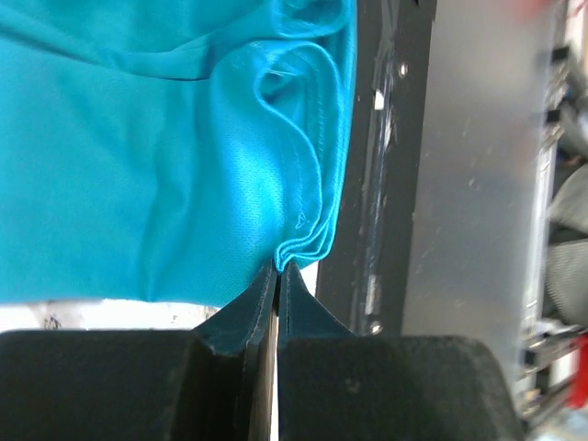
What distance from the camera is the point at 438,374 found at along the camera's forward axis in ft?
0.104

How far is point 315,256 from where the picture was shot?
0.148 meters

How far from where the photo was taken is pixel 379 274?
13.05 inches

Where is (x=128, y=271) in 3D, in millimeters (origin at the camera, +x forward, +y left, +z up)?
(179, 84, -23)

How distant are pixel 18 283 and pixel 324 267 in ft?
0.638

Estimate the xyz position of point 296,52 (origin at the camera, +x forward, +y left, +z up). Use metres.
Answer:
(0.164, 0.000, 0.079)

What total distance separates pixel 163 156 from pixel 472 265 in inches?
16.39

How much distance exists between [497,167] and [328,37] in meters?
0.423

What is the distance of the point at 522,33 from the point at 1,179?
65.3 cm

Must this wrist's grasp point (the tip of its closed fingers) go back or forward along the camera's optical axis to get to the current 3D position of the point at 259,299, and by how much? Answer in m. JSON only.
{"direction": "back", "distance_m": 0.048}

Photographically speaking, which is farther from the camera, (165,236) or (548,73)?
(548,73)

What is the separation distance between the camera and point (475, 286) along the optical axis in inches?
18.62

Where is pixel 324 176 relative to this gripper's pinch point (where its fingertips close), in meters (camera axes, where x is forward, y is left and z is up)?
(0.008, -0.019, 0.040)

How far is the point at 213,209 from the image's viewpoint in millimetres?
166

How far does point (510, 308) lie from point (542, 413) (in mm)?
232

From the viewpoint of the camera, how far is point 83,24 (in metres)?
0.162

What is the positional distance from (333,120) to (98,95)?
4.33 inches

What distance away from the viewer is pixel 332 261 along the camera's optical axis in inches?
11.46

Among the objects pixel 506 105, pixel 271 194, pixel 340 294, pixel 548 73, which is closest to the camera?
pixel 271 194

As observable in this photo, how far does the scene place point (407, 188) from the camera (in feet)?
1.159

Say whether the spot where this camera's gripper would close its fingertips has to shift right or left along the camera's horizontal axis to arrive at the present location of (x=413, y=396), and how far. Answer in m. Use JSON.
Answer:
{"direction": "right", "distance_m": 0.016}

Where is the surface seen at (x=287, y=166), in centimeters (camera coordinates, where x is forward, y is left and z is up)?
(15.8, 0.4, 2.6)

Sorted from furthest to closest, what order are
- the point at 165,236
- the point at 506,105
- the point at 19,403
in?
the point at 506,105
the point at 165,236
the point at 19,403

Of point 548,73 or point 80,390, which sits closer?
point 80,390

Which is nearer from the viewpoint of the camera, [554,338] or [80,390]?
[80,390]

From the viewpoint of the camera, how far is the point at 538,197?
2.050 feet

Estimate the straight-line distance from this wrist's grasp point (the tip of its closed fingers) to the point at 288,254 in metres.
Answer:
0.009
